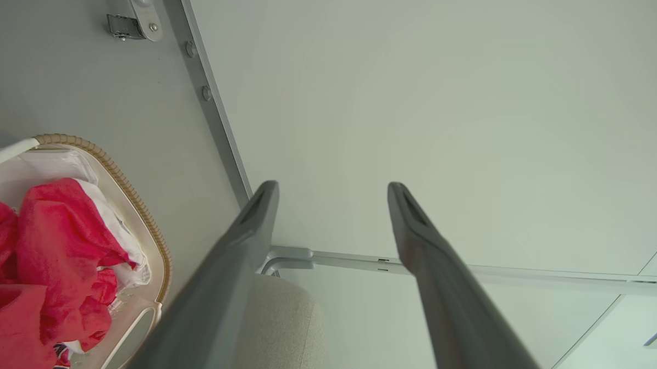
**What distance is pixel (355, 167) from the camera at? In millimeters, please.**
Roughly 700 mm.

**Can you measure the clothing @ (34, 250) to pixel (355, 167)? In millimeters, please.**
Roughly 591 mm.

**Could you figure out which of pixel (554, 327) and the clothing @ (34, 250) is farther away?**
Pixel (554, 327).

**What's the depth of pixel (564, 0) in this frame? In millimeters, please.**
Roughly 397 mm.

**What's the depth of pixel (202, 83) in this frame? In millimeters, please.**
Roughly 691 mm.

